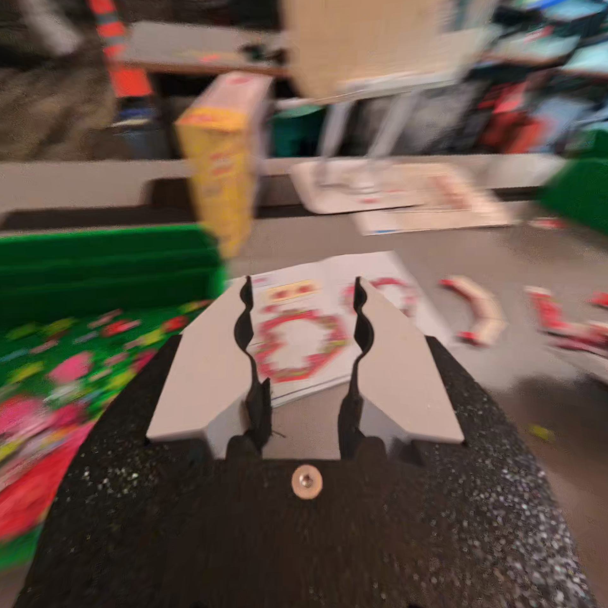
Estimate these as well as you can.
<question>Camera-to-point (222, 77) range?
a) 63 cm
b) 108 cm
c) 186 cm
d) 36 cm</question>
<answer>d</answer>
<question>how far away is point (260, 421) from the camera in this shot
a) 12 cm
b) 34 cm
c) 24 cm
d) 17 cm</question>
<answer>c</answer>
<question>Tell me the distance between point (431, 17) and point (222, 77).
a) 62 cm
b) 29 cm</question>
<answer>b</answer>
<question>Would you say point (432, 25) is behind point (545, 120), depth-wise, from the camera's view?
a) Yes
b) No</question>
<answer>b</answer>
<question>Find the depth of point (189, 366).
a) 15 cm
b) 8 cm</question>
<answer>b</answer>
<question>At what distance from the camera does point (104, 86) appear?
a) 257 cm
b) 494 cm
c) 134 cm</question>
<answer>a</answer>
